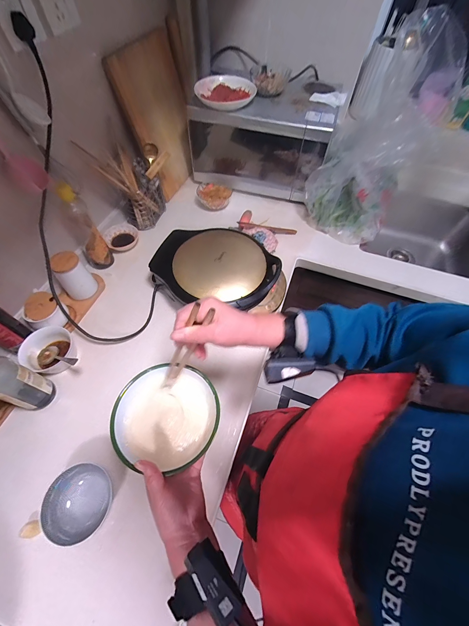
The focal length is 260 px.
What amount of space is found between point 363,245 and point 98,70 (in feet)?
2.976

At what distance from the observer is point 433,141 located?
0.735m

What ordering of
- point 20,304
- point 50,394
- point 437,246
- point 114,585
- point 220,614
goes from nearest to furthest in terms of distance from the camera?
point 220,614
point 114,585
point 50,394
point 20,304
point 437,246

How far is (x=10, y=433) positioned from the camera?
22.57 inches

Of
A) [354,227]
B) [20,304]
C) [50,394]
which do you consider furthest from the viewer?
[354,227]

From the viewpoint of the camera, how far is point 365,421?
0.222 m

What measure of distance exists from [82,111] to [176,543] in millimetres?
910

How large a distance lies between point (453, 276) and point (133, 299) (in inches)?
38.78

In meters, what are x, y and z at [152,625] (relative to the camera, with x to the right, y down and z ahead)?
(-0.136, 0.518, 0.438)

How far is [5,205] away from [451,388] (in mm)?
802

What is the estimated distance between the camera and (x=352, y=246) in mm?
895

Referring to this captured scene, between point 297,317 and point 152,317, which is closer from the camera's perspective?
point 297,317

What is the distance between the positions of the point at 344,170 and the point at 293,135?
19.4cm

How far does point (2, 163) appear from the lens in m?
0.520

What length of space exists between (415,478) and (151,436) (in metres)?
0.349

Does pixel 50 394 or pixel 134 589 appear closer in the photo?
pixel 134 589

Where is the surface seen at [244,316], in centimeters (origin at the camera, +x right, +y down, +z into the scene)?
(1.3, 0.5, 34.4)

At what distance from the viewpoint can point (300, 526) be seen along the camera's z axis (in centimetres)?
20.4

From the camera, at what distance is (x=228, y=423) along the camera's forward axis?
22.71 inches

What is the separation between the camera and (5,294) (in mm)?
632

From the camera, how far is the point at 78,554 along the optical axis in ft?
1.517

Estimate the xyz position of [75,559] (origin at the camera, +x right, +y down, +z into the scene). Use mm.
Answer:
(-275, 427, 459)
